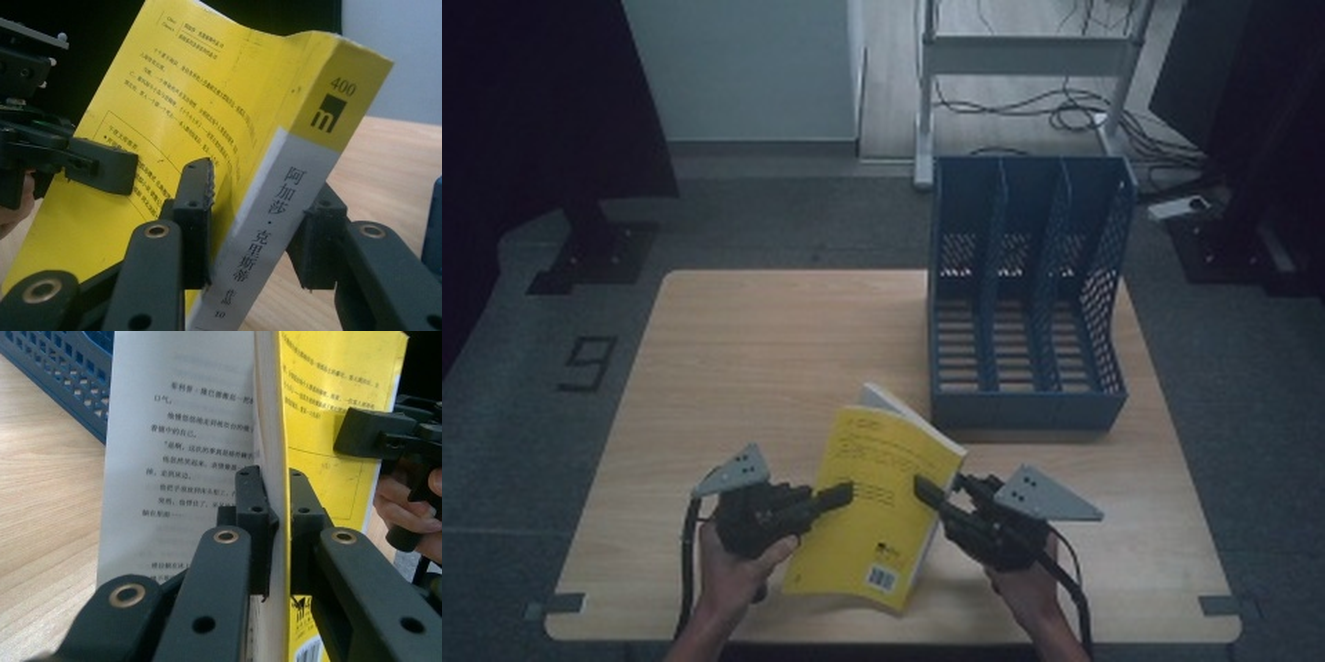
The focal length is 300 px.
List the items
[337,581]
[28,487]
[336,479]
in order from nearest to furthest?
1. [337,581]
2. [336,479]
3. [28,487]

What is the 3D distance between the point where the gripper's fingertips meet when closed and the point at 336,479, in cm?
7.5

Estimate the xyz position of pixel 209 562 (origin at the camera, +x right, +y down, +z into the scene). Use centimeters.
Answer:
(-0.2, 1.5, 6.9)

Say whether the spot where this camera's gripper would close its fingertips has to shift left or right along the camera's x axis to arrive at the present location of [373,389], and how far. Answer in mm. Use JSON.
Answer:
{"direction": "right", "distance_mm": 71}

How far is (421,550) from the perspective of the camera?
0.751 feet

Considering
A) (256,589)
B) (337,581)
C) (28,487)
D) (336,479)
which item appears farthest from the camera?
(28,487)

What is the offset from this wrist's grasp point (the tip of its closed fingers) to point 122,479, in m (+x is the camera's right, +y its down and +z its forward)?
(-0.061, -0.004, 0.039)

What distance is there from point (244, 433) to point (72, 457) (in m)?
0.207

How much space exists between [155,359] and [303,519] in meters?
0.103

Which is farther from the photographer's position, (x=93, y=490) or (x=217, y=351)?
(x=93, y=490)

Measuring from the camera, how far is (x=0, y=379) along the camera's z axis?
1.136ft

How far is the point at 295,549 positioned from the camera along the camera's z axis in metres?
0.081

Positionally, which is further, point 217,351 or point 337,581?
point 217,351

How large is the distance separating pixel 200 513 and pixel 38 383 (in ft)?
1.026

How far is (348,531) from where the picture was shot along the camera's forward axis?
0.077m

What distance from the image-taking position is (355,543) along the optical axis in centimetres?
7.2

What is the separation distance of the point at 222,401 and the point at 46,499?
178 mm

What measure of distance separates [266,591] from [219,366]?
108 mm

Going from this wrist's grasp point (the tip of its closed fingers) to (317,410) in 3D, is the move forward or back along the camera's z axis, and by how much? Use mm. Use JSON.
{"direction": "forward", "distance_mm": 43}

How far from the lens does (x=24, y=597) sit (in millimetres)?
191

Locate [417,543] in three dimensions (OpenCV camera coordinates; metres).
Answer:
(0.156, 0.038, 0.223)

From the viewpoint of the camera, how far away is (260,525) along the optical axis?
8.4 centimetres

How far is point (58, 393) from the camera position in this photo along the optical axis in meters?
0.344

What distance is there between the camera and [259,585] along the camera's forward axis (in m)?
0.086

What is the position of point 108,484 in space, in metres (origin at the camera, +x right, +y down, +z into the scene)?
(-0.052, -0.005, 0.145)

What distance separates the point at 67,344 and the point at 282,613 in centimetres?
34.3

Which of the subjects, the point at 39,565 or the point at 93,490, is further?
the point at 93,490
